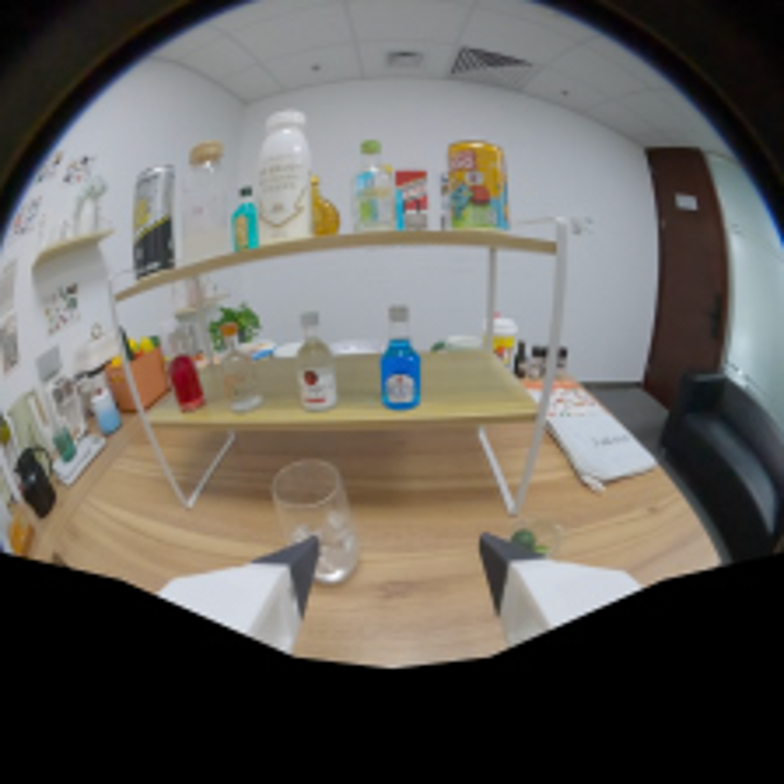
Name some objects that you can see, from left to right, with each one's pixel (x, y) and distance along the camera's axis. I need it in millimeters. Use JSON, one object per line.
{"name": "red bottle", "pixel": [183, 376], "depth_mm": 296}
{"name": "clear glass bottle", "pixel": [208, 222], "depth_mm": 224}
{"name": "clear glass bottle", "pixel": [239, 376], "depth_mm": 290}
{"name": "clear glass bottle", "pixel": [246, 218], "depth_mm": 310}
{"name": "white bottle", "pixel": [285, 159], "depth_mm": 194}
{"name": "clear drinking glass", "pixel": [309, 498], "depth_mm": 291}
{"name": "clear glass bottle", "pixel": [316, 365], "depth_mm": 283}
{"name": "clear glass bottle", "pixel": [323, 215], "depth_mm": 314}
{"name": "bottle with green cap", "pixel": [376, 180], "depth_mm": 214}
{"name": "clear glass bottle", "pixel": [400, 365], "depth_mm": 284}
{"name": "two-tier wooden shelf", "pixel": [463, 386], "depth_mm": 349}
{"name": "yellow can", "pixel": [477, 166], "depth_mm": 197}
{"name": "clear drinking glass", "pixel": [540, 533], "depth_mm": 277}

